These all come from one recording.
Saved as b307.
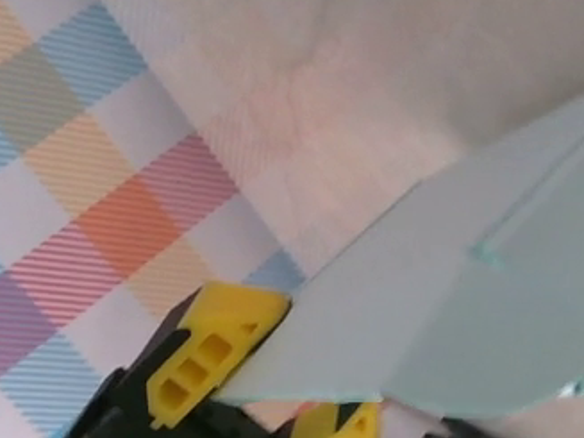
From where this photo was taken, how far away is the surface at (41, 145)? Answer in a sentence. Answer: From where the picture was taken, the surface at (41, 145) is about 78.2 cm away.
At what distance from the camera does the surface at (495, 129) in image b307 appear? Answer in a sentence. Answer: Seen from the camera, the surface at (495, 129) in image b307 lies at a depth of 30.3 cm.
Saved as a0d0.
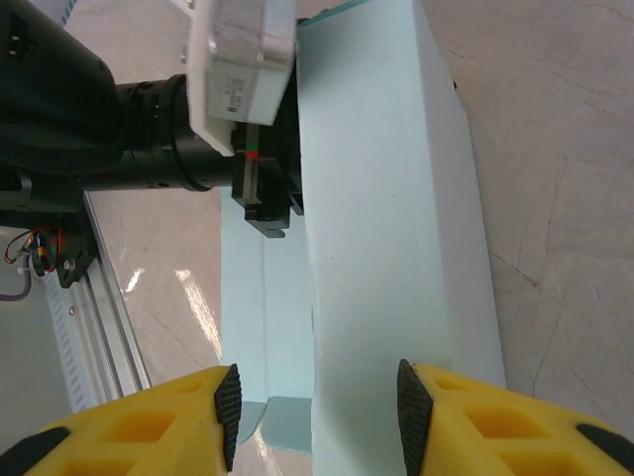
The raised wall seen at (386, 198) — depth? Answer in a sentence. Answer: The raised wall seen at (386, 198) has a depth from the camera of 10.1 cm.
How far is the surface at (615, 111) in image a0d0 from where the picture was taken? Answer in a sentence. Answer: The camera is separated from the surface at (615, 111) in image a0d0 by 16.5 cm.
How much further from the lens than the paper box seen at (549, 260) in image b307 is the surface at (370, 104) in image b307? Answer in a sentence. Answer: Relative to the paper box seen at (549, 260) in image b307, the surface at (370, 104) in image b307 is further back by 23.4 cm.
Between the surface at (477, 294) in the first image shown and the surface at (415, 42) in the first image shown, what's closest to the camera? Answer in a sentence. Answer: Out of the surface at (477, 294) in the first image shown and the surface at (415, 42) in the first image shown, closest to the camera is the surface at (477, 294) in the first image shown.
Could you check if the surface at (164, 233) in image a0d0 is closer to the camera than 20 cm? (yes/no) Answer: No.
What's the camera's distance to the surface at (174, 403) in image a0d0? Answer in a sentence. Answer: The distance between the lens and the surface at (174, 403) in image a0d0 is 7.1 cm.
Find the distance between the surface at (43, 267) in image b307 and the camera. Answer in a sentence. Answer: The camera sees the surface at (43, 267) in image b307 at a depth of 78.1 cm.
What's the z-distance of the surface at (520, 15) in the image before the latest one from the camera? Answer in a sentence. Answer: The camera sees the surface at (520, 15) in the image before the latest one at a depth of 24.6 cm.
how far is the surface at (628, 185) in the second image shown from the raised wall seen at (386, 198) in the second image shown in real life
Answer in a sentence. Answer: A straight line from the raised wall seen at (386, 198) in the second image shown to the surface at (628, 185) in the second image shown would be 12.7 cm long.
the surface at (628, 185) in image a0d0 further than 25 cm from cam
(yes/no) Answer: No.
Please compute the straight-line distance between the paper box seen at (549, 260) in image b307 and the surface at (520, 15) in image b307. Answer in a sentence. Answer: The vector from the paper box seen at (549, 260) in image b307 to the surface at (520, 15) in image b307 has a length of 12.5 cm.
